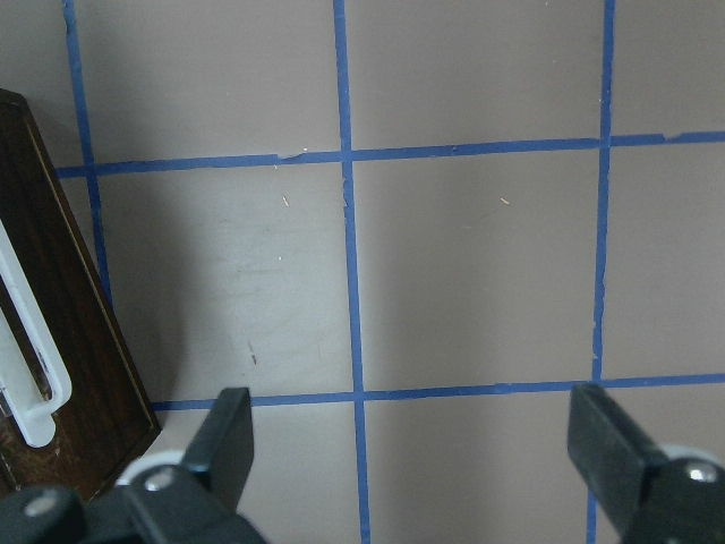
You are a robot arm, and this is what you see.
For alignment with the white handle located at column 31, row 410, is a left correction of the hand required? Yes.
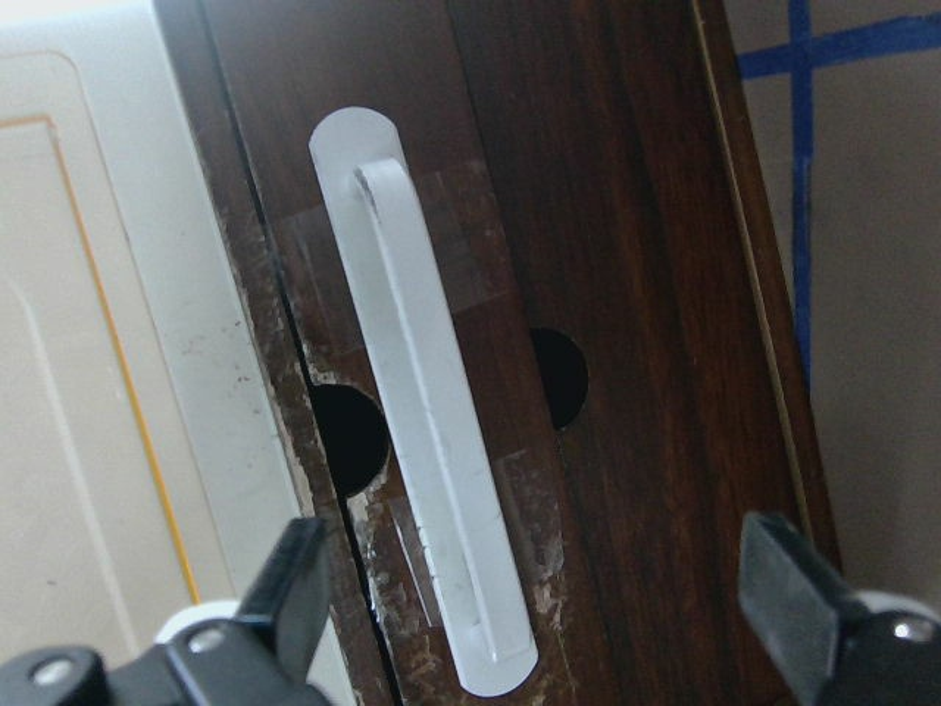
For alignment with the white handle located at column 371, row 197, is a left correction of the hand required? Yes.
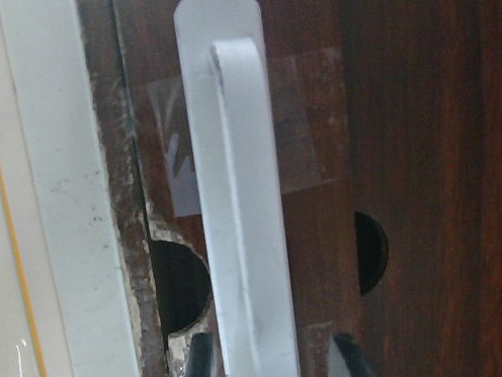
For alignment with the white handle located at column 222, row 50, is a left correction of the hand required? Yes.
